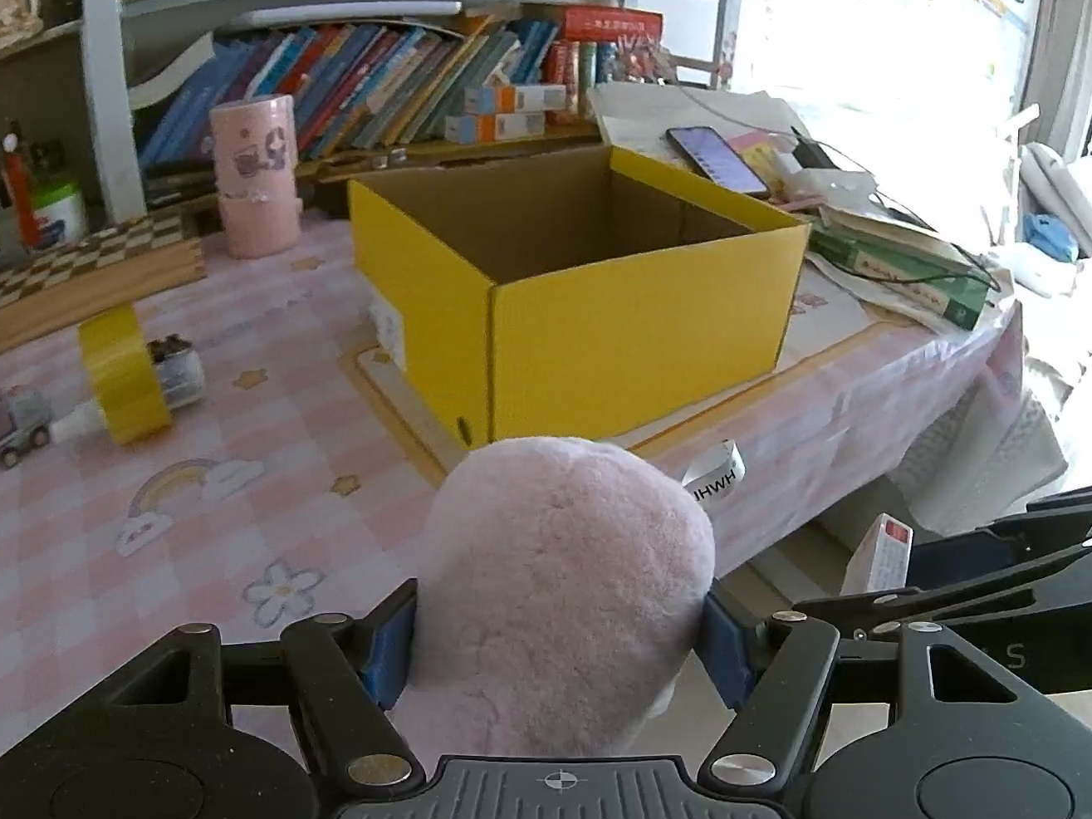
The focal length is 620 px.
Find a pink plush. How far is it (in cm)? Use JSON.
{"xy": [568, 561], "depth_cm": 11.9}
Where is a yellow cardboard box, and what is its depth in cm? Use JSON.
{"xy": [591, 291], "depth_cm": 29.2}
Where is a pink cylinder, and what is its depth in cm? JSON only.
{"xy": [254, 133], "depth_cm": 49.4}
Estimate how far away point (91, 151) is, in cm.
63.5
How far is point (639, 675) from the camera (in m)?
0.116
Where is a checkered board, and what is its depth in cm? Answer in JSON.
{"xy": [111, 246], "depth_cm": 49.5}
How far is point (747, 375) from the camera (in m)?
0.428
